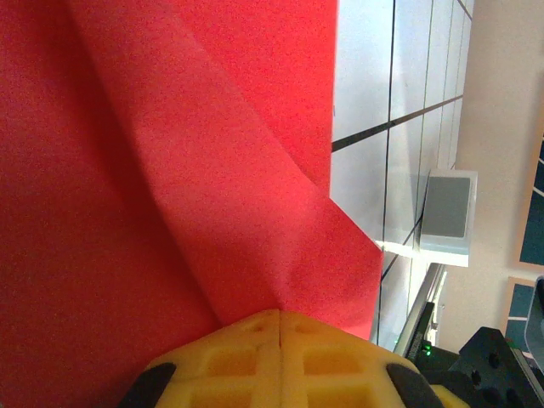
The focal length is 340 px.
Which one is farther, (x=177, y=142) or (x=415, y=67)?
(x=415, y=67)

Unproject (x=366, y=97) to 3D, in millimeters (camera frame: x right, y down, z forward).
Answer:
(45, -50, 155)

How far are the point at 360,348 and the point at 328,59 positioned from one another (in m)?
0.09

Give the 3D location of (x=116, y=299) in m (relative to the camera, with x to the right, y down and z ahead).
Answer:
(-0.027, 0.016, 0.059)

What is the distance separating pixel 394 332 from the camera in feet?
0.94

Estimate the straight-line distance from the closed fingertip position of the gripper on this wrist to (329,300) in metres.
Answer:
0.02

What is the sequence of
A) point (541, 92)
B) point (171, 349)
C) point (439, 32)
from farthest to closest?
point (541, 92) > point (439, 32) > point (171, 349)

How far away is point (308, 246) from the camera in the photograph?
9.9cm

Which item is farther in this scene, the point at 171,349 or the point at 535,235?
the point at 535,235

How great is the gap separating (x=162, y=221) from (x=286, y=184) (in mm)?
35

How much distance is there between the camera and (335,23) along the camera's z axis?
4.49 inches

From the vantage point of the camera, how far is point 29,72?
45 millimetres

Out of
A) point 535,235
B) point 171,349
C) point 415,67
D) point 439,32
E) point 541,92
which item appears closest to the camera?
point 171,349

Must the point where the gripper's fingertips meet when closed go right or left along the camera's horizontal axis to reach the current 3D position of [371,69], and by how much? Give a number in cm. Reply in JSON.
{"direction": "right", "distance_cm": 4.6}

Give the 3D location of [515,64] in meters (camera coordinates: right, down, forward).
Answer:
(0.364, -0.211, 0.495)

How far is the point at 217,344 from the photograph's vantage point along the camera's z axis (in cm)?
7.2

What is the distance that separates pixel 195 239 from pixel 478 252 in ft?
2.20

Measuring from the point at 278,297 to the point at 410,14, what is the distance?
0.19 meters

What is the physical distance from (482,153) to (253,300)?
1.960 ft

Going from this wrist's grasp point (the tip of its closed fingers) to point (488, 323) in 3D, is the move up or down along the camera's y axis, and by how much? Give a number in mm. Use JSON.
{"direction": "down", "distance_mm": 191}

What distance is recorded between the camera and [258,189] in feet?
0.27

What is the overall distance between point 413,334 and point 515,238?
340mm

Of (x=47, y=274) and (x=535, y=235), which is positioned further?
(x=535, y=235)

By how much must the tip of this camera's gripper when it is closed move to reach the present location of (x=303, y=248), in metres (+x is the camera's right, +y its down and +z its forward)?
(0.008, -0.022, 0.004)

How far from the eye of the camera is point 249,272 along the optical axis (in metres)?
0.08

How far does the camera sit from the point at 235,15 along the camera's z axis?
0.242 feet

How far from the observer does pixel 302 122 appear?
4.06 inches
